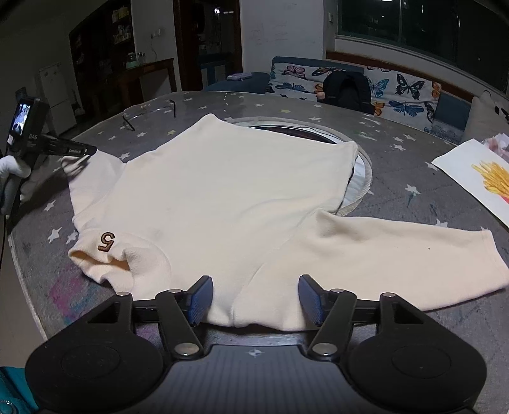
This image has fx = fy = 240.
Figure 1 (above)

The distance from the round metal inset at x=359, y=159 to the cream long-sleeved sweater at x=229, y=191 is 7.8in.
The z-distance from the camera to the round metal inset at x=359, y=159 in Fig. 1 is 12.4in.
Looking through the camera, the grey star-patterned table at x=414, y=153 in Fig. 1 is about 13.4in away.
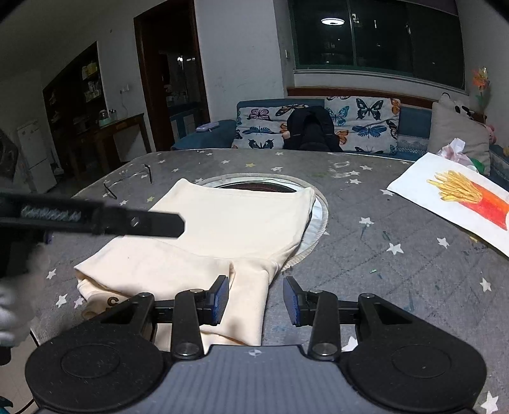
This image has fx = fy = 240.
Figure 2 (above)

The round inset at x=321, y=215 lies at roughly 13.8in from the camera.
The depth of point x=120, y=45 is 76.7in.
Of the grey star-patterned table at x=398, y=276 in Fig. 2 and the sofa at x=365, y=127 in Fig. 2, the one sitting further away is the sofa.
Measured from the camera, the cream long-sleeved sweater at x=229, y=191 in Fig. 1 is 10.1in away.
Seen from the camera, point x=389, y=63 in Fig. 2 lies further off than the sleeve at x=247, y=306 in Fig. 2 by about 63.5in.
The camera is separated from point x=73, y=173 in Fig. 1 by 12.0in.
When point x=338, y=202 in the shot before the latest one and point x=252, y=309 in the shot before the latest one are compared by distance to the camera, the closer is point x=252, y=309 in the shot before the latest one.
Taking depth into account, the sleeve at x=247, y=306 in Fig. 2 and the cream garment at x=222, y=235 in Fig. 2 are 5.5in apart.
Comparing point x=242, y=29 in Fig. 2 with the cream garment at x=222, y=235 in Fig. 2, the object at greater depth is point x=242, y=29 in Fig. 2.
